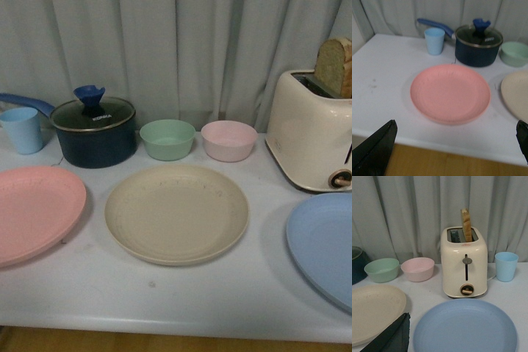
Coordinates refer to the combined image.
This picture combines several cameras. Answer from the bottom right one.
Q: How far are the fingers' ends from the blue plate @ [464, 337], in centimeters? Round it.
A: It's 32 centimeters.
